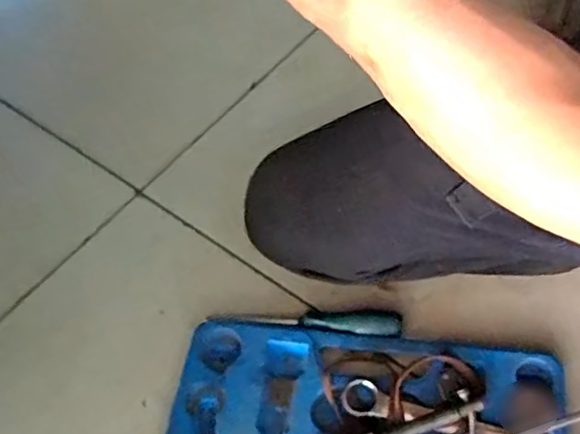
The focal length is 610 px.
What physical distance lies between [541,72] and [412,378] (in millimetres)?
327

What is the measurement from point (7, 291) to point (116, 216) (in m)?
0.127

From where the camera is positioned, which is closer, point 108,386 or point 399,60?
point 399,60

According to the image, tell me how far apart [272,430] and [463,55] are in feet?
1.215

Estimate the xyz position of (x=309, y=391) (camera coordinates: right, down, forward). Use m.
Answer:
(0.019, 0.158, 0.537)

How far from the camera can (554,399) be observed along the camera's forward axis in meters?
0.488

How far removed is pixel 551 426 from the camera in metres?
0.468

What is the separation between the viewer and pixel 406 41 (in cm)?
28.8

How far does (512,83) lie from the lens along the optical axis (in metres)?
0.273

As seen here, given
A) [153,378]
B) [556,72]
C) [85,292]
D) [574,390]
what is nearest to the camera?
[556,72]

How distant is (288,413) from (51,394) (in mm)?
227

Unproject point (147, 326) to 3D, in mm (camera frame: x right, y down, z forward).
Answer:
(-138, 111, 623)

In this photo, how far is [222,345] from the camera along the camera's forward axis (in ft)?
1.874

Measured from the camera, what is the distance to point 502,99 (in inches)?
10.78

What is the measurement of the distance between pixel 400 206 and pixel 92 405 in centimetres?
34.1

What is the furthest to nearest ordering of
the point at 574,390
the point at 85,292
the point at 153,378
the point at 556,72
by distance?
the point at 85,292, the point at 153,378, the point at 574,390, the point at 556,72

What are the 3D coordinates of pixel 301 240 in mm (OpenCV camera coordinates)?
(12, 20, 504)

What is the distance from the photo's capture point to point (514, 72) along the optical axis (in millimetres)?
274

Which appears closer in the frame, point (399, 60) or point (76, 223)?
point (399, 60)

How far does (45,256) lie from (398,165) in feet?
1.287

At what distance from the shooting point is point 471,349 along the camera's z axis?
53.0 centimetres

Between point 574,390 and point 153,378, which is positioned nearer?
point 574,390

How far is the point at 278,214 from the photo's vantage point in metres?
0.523
